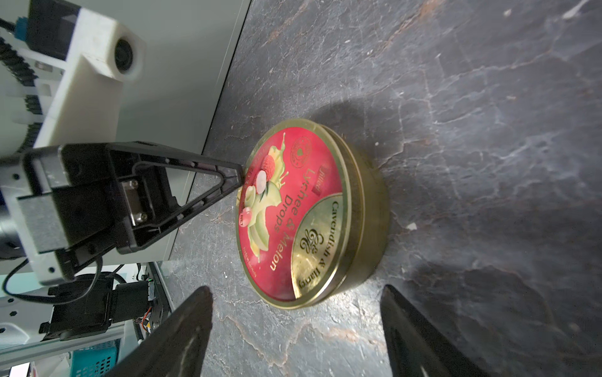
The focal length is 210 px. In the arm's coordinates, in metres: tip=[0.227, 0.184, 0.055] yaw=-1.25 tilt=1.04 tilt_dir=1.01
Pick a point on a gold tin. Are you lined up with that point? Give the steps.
Gold tin: at (312, 233)
Where the gripper would land if lowered vertically: (302, 298)
Offset right in the picture ~ 0.008 m
Offset up in the picture ~ 0.027 m
Picture right, in the arm's axes = (cos(yaw), sin(yaw)) = (cos(-1.25), sin(-1.25)) = (0.315, -0.949)
Picture up, in the arm's axes = (-sin(yaw), cos(yaw)) = (0.949, 0.315)
Move = offset right * picture right + offset up * picture up = 0.008 * (0.315, -0.949) + 0.027 * (0.949, 0.315) = (0.028, 0.001) m
Goal = tip + move = (0.227, 0.184) + (0.028, 0.001) = (0.255, 0.185) m
Length of the move = sqrt(0.028**2 + 0.001**2) = 0.028 m
Lined up (within 0.02 m)? 0.028 >= 0.02, so no
